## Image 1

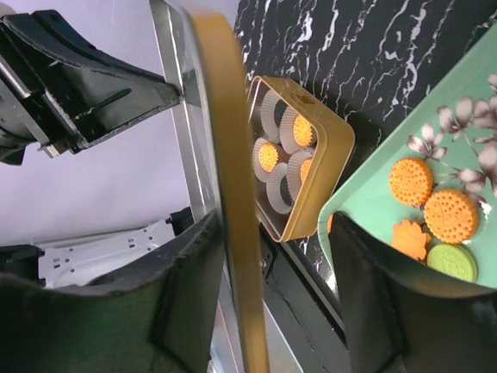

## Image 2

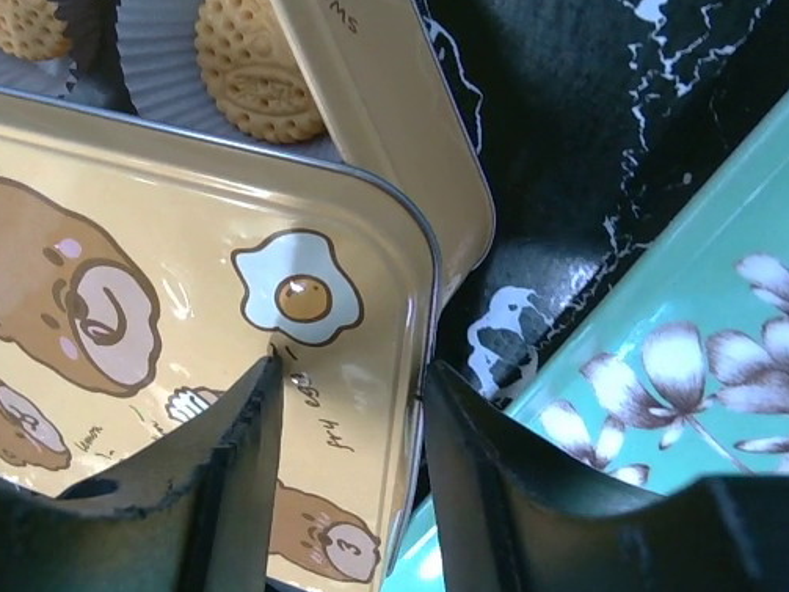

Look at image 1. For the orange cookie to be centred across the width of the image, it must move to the left.
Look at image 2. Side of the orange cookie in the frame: left.
